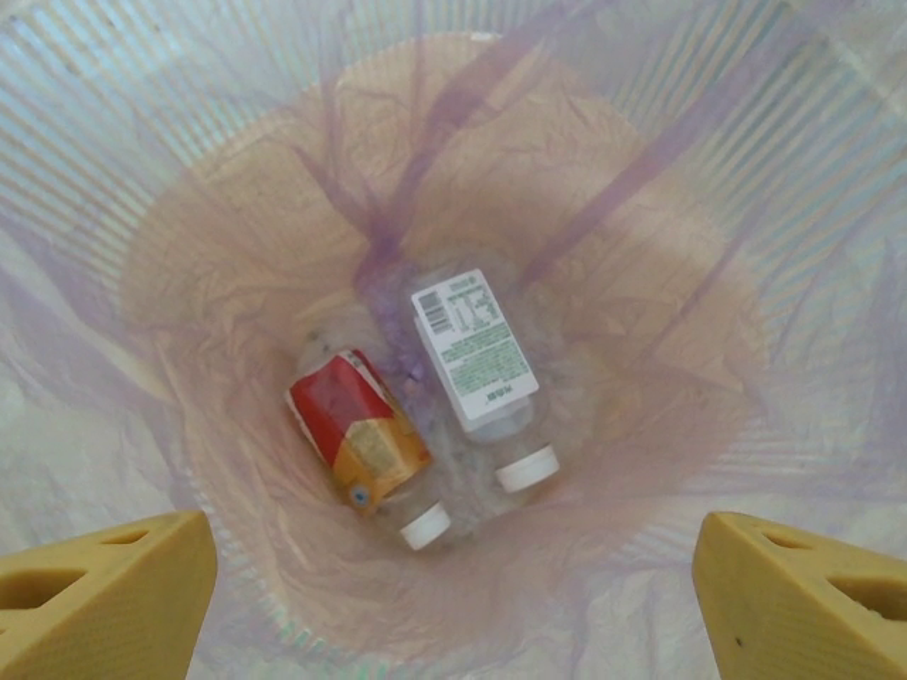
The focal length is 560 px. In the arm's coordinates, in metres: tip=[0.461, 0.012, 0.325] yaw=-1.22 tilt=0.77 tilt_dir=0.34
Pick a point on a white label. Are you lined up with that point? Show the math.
White label: pixel (458, 312)
Where the gripper would land if lowered straight down: (452, 516)
Offset right in the picture ≈ 0.004 m
Offset up in the picture ≈ 0.133 m
Picture right, in the arm's axes = (cos(yaw), sin(yaw)) = (cos(-1.22), sin(-1.22)) = (0.344, -0.939)
Picture up, in the arm's axes = (-sin(yaw), cos(yaw)) = (0.939, 0.344)
Move = offset right * picture right + offset up * picture up = 0.004 * (0.344, -0.939) + 0.133 * (0.939, 0.344) = (0.126, 0.042) m
New position = tip + move = (0.461, 0.012) + (0.126, 0.042) = (0.587, 0.054) m
Distance to move = sqrt(0.126^2 + 0.042^2) = 0.133 m
Lined up (within 0.02 m)? 0.133 >= 0.02, so no
